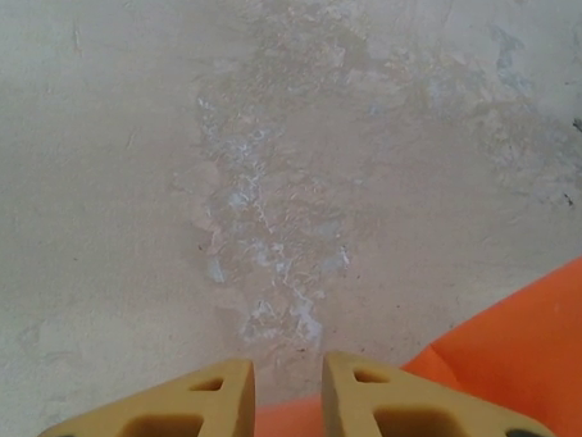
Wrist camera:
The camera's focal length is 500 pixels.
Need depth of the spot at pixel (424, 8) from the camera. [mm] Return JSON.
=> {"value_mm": 362}
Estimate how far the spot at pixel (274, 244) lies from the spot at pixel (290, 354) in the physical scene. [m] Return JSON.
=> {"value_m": 0.055}
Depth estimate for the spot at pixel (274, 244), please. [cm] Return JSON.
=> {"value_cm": 25.8}
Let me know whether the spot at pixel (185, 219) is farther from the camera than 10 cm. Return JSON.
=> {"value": true}
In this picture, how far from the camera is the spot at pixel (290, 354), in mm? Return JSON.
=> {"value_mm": 242}
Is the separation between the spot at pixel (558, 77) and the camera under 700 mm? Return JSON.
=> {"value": true}
